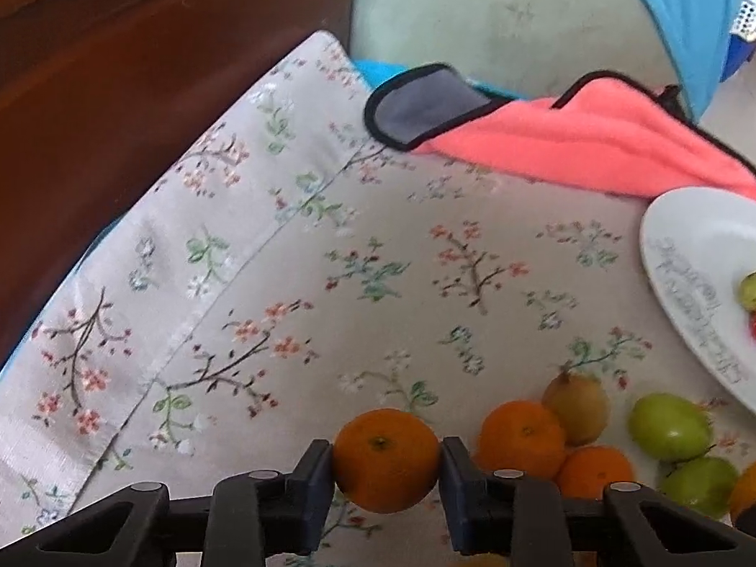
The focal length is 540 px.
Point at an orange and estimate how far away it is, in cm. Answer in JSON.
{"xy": [387, 456], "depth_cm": 13.8}
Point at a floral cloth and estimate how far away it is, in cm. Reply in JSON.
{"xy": [303, 277], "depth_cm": 25.0}
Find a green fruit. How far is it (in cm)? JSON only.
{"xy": [671, 430], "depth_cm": 19.1}
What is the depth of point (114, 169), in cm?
21.3
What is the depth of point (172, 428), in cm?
19.7
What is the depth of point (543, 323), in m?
0.245
